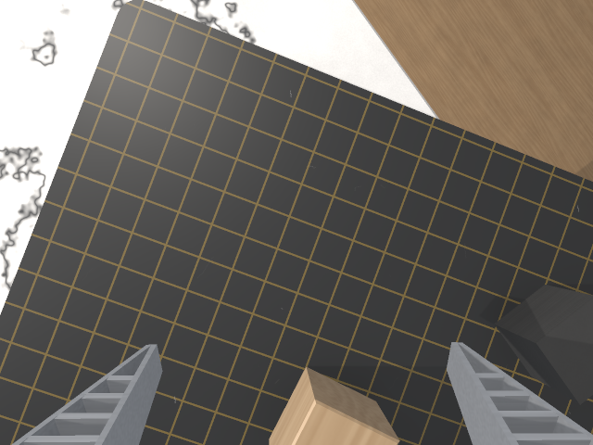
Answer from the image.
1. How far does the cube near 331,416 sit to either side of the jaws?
1.3 centimeters right
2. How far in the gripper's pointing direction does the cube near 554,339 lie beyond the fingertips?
5.2 centimeters
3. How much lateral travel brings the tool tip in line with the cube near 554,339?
12.3 centimeters right
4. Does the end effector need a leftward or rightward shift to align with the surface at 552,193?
right
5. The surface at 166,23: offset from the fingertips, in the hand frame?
7.5 centimeters left, 10.2 centimeters up and 14.3 centimeters forward
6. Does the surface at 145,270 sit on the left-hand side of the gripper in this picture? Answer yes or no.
yes
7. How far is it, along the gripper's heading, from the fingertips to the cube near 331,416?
2.4 centimeters
